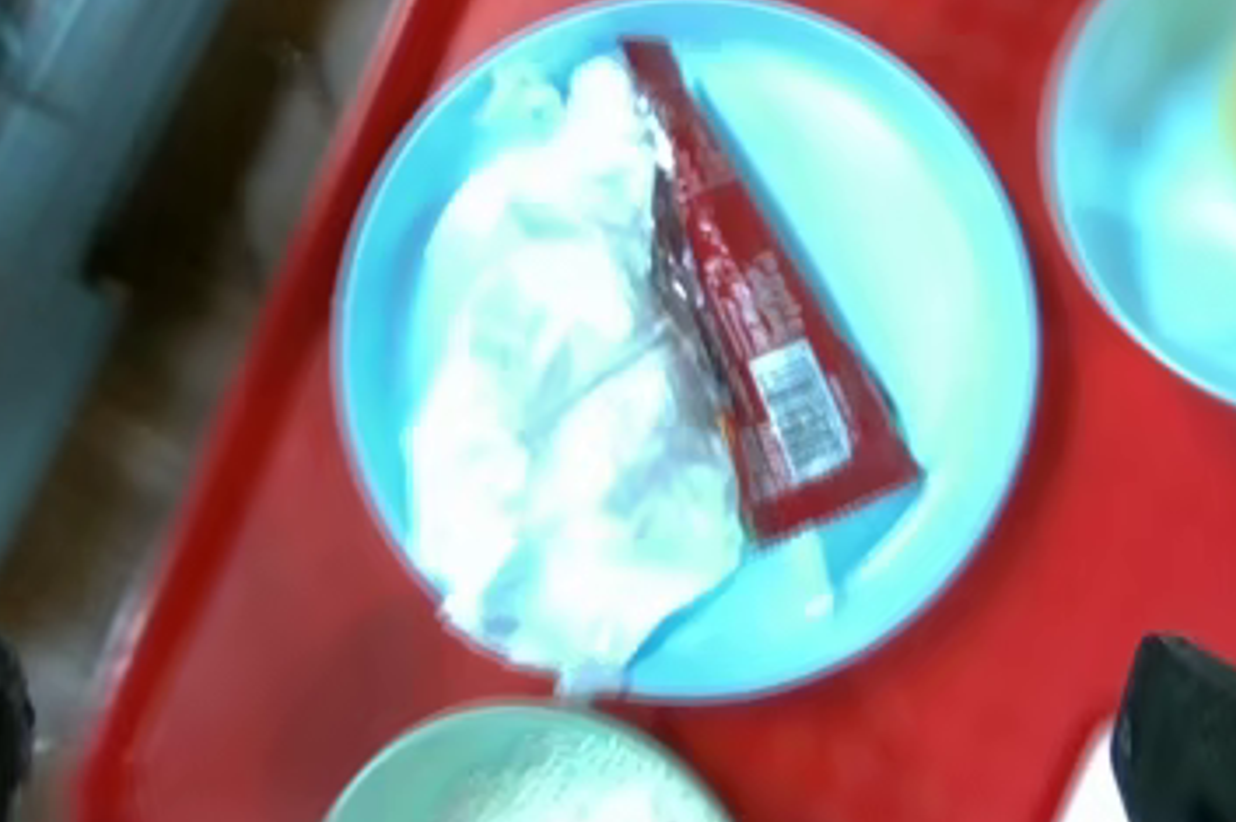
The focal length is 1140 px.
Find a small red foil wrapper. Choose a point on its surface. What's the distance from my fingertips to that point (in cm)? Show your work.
Where the fingertips would meet: at (568, 685), depth ≈ 9.5 cm
Small red foil wrapper: at (810, 428), depth ≈ 29.2 cm
Forward = object depth − fingertip depth = 29.2 − 9.5 = 19.7 cm
Right of the fingertips ≈ 6.2 cm
Down from the fingertips ≈ 0.6 cm
Straight-line distance = √(forward² + right² + down²) = √(19.7² + 6.2² + 0.6²) = 20.7 cm
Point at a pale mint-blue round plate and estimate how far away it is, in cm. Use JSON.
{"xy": [866, 166], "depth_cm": 30.9}
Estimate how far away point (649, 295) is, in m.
0.300
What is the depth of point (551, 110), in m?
0.332
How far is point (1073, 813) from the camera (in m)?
0.282
